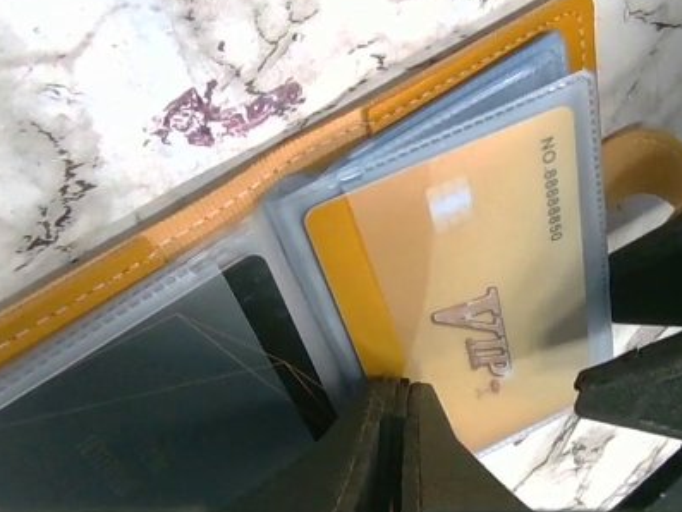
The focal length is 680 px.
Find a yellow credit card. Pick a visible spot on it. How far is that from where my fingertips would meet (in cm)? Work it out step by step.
Where the fingertips would meet: pixel (397, 398), depth ~ 14.9 cm
Yellow credit card: pixel (450, 260), depth ~ 13.5 cm
Ahead = object depth - fingertip depth = 13.5 - 14.9 = -1.4 cm
Right of the fingertips ~ 1.1 cm
Down from the fingertips ~ -2.9 cm
Distance = sqrt(ahead**2 + right**2 + down**2) = sqrt((-1.4)**2 + 1.1**2 + (-2.9)**2) = 3.4 cm
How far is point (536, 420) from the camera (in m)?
0.177
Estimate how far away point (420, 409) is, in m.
0.120
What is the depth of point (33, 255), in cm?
10.0
